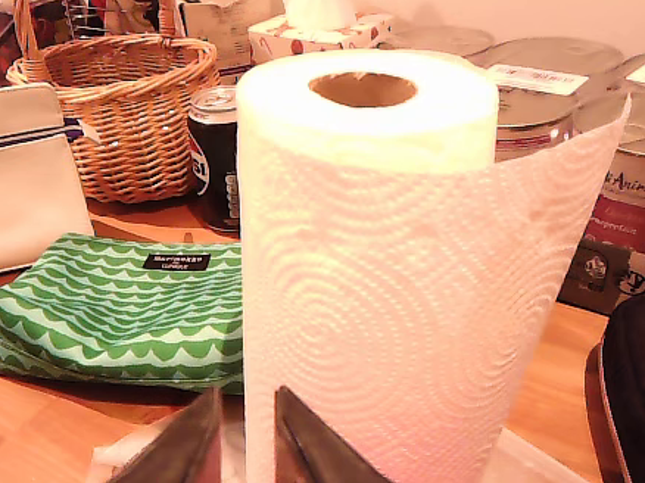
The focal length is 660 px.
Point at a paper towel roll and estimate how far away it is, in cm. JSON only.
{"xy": [408, 258], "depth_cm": 20.2}
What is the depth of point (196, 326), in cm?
40.1
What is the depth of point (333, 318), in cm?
22.5
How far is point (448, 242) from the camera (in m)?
0.20
